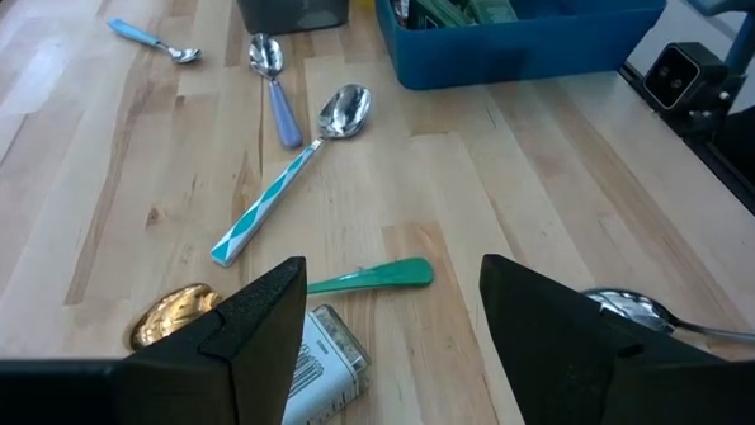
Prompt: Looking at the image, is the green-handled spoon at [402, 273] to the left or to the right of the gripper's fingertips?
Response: right

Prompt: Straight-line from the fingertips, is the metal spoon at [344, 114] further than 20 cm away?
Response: yes

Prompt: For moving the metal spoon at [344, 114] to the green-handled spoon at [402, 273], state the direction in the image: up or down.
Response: down

